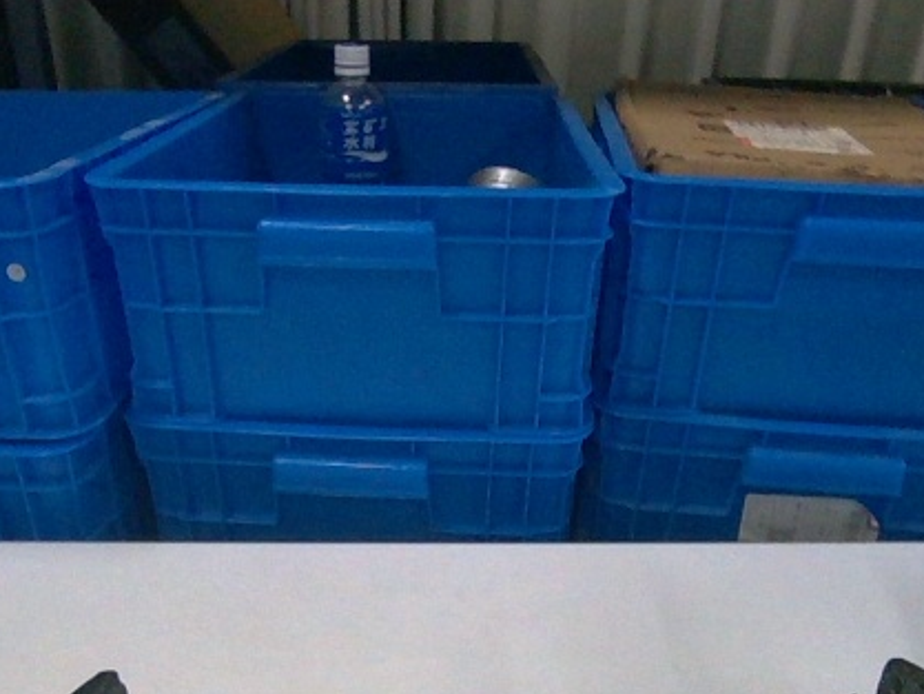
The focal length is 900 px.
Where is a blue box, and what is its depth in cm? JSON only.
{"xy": [417, 302], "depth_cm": 54.6}
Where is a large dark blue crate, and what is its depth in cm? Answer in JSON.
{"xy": [812, 302], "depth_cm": 56.9}
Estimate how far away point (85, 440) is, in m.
0.57
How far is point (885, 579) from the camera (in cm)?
54.4
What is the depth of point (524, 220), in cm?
51.7
